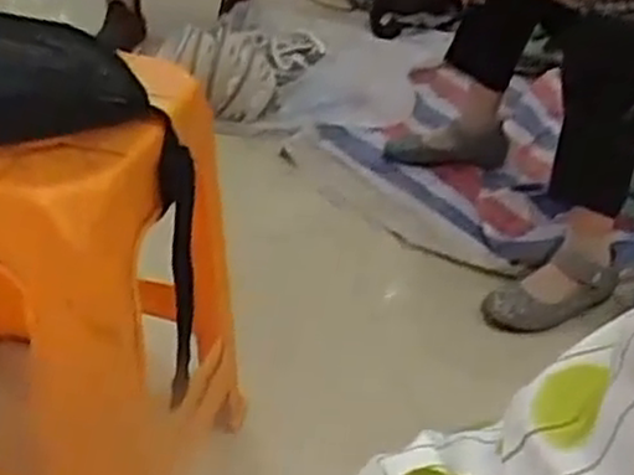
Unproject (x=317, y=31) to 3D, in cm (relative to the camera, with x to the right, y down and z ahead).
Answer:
(-0.2, -48.1, 217.7)

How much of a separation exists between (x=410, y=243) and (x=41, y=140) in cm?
87.5

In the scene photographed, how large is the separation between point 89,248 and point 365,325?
0.80 metres

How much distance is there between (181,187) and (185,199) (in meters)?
0.01

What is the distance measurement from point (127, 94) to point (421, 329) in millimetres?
777

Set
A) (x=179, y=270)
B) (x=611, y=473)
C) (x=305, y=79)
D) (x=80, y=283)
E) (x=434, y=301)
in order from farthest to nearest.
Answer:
(x=305, y=79) → (x=434, y=301) → (x=179, y=270) → (x=80, y=283) → (x=611, y=473)

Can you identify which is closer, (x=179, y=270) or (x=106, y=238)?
(x=106, y=238)

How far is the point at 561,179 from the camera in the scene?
1504mm

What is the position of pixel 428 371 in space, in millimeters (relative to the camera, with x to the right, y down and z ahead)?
(169, 204, 1404)

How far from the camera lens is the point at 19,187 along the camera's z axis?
694 millimetres

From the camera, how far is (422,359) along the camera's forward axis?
55.74 inches

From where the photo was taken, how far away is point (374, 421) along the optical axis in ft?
4.49

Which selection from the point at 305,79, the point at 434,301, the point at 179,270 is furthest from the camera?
the point at 305,79

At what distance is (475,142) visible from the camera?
1.75m

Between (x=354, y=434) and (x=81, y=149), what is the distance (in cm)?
75.0

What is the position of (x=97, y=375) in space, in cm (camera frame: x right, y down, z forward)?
(-18.7, 11.7, 76.8)

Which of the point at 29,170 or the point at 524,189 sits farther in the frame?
the point at 524,189

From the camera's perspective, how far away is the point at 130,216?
0.75 m

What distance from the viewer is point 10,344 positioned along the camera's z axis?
124.5 centimetres

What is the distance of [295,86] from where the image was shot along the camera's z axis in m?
1.87

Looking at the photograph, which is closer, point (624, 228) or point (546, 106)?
point (624, 228)

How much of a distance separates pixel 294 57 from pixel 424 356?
0.79 meters

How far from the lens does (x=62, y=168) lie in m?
0.73
